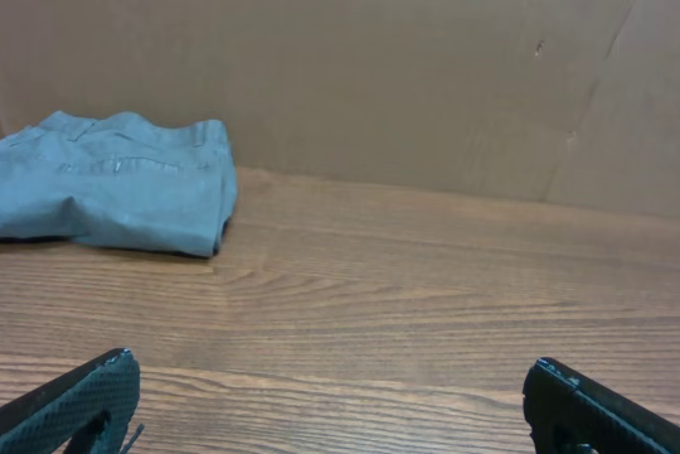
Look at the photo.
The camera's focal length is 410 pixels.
The gap from the gripper tips to the denim is around 0.409m.
